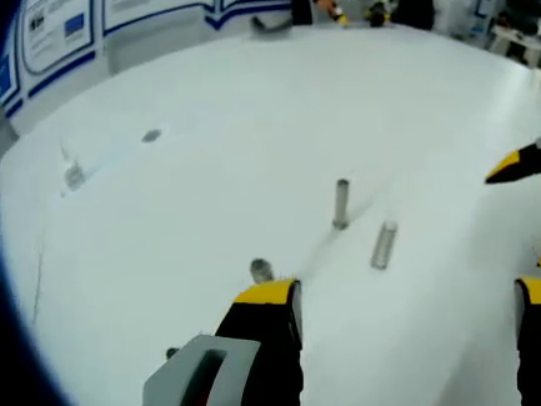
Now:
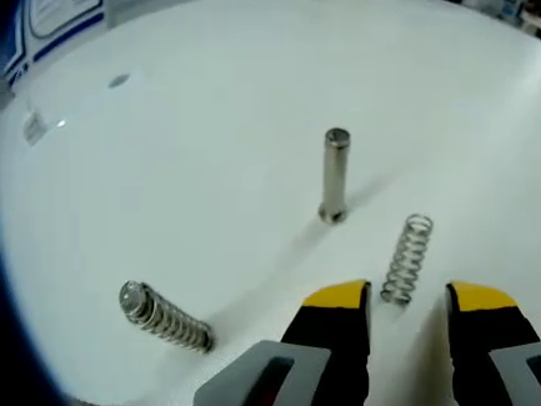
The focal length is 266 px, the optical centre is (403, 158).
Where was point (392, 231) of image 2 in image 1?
[377, 231]
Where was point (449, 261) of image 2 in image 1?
[410, 245]
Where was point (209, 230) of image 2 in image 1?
[269, 239]
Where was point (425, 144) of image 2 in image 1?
[395, 176]
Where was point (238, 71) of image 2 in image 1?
[256, 129]
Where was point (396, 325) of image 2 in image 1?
[382, 279]
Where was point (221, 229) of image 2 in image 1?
[277, 237]
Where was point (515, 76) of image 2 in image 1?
[472, 107]
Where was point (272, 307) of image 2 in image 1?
[314, 275]
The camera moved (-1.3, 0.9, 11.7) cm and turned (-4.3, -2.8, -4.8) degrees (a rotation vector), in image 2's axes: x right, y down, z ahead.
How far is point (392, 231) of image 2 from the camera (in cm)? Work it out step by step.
In image 1: (377, 231)
Lens distortion: small
With the camera's turn undone = (377, 231) rotated by (4.3, 2.8, 4.8) degrees = (385, 208)
Parallax in y = 208 - 231 = -23 px
Pixels from centre = 208 - 158 = 50 px
Depth = (focal length * move down - pixels from centre * move ahead) / parallax = (266 * 0.9 - 50 * 11.7) / (-23) = (239.4 - 585) / (-23) = -345.6 / (-23) = 15.0 cm
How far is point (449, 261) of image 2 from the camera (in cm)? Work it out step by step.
In image 1: (410, 245)
Lens distortion: too large to triangulate
Estimated depth ~ 14.4 cm
